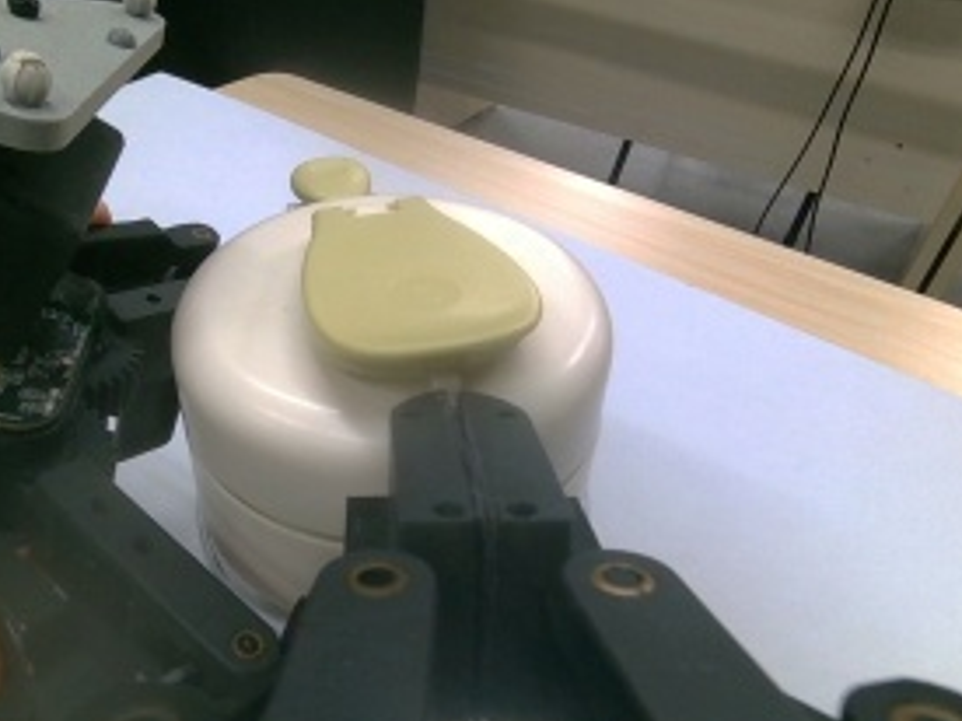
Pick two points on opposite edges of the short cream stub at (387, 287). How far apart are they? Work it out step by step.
Real span ≈ 3.1 cm
Edge pixels: (306, 287), (533, 287)
Span in the image = 533 − 306 = 227 px
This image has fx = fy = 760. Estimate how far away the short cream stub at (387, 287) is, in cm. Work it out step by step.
Distance = focal length × real span ÷ span in the image = 760 × 3.1 ÷ 227 = 10.4 cm
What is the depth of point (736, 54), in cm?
125.6
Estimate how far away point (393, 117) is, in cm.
53.1
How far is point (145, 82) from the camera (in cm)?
51.8
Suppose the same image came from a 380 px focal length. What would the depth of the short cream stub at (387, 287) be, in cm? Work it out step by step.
Distance = focal length × real span ÷ span in the image = 380 × 3.1 ÷ 227 = 5.2 cm
